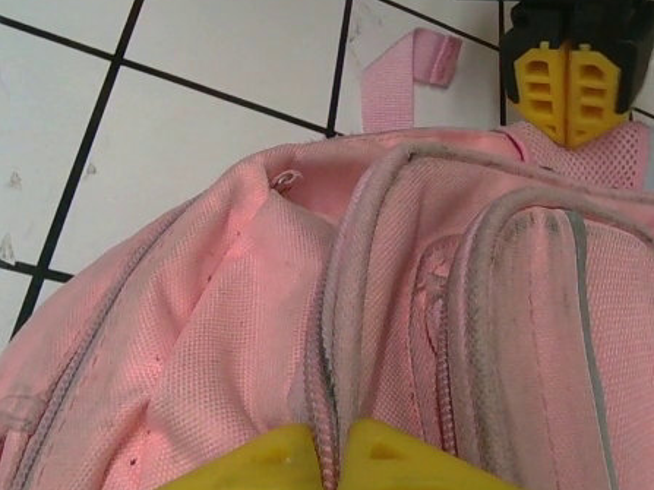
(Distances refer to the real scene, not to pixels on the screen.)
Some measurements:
As the crow flies, the spot at pixel (258, 484) to the spot at pixel (198, 397) is 5.4 cm.
Of the spot at pixel (258, 484) and the spot at pixel (198, 397), the camera is closer to the spot at pixel (258, 484).
Between the spot at pixel (170, 461) and the spot at pixel (65, 6), the distance is 20.7 cm.
The spot at pixel (176, 420) lies at roughly 12.0 cm from the camera.
A string stretched from the spot at pixel (634, 69) to the spot at pixel (176, 420) would measure 22.2 cm.
In terms of distance to the camera, between the spot at pixel (634, 69) and the spot at pixel (170, 461) the larger belongs to the spot at pixel (634, 69).
